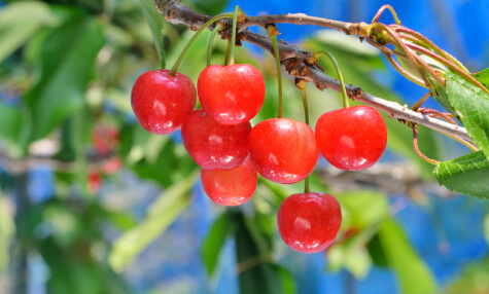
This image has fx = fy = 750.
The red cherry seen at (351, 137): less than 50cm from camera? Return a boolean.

True

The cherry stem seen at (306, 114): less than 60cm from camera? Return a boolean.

True

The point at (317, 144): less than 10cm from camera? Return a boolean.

False

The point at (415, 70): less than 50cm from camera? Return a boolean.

True

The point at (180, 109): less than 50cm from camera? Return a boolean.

True

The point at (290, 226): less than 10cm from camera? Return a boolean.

False

